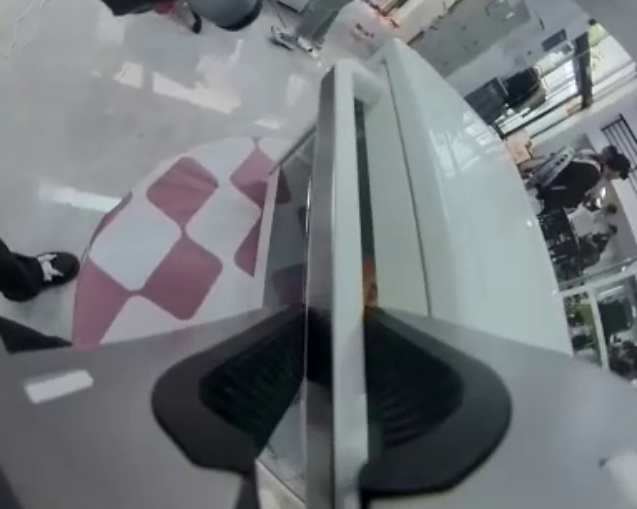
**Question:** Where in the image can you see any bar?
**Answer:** 335,200

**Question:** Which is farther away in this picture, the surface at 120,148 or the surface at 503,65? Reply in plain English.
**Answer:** The more distant is the surface at 503,65.

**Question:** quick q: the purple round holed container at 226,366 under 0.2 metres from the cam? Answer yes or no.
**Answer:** I can't see the purple round holed container here.

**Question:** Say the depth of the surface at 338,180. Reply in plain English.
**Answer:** Roughly 0.111 metres from the viewpoint.

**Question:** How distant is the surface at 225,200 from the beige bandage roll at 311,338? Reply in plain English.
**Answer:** I can't find the beige bandage roll in this picture.

